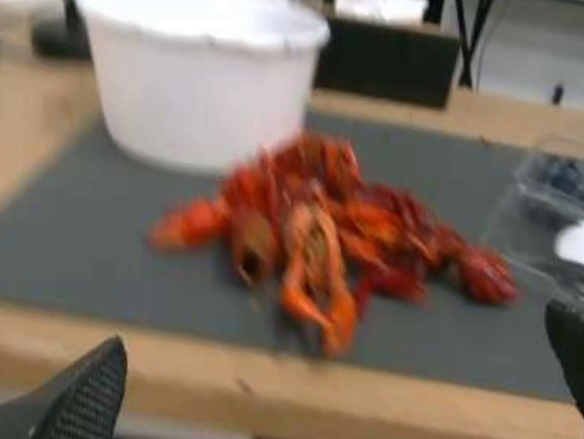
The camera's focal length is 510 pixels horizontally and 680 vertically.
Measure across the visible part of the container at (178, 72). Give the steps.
Real size ≈ 18.5 cm
Opposite edges: (92, 55), (307, 98)
Apparent size = √((307 - 92)² + (98 - 55)²) = 219 px
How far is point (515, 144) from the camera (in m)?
0.636
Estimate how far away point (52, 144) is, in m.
0.448
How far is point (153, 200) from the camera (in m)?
0.393
